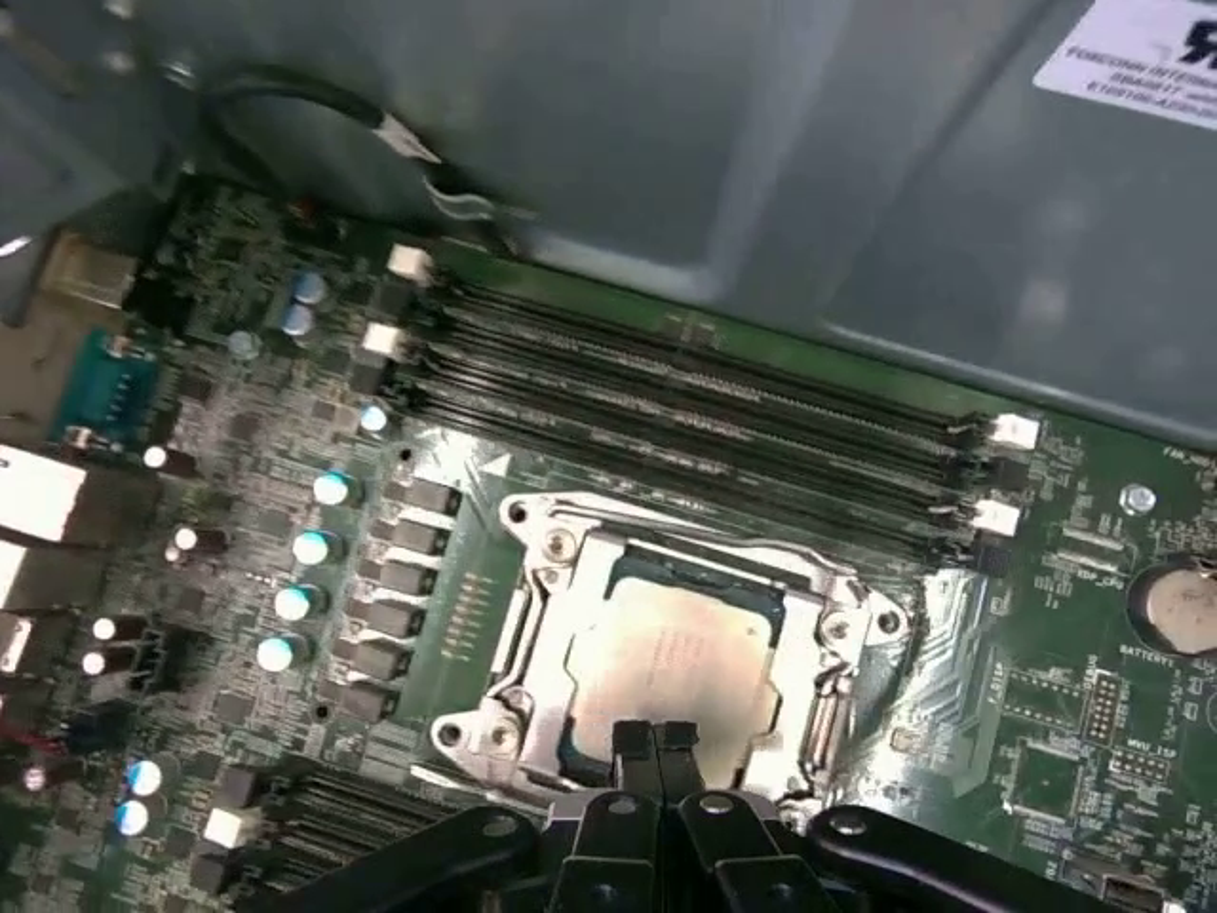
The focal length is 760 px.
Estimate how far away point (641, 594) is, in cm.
17.8
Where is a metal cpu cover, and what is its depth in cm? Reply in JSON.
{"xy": [653, 617], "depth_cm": 17.7}
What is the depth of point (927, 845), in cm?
10.1
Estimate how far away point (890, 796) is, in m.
0.178
